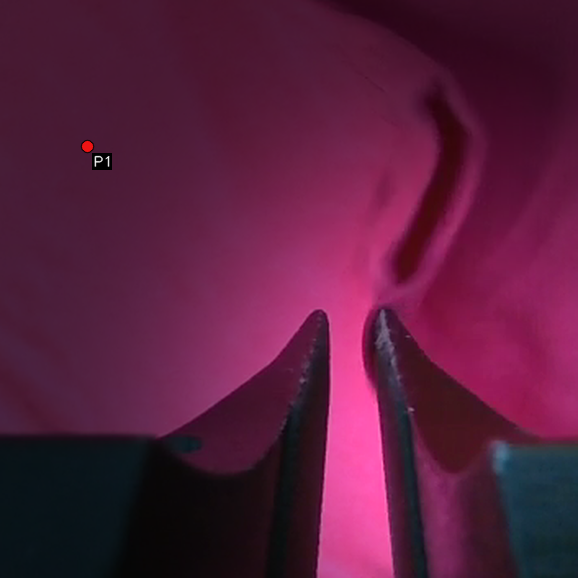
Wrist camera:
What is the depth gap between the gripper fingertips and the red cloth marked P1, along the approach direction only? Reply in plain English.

6.8 centimetres more.

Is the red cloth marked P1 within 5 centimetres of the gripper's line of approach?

No.

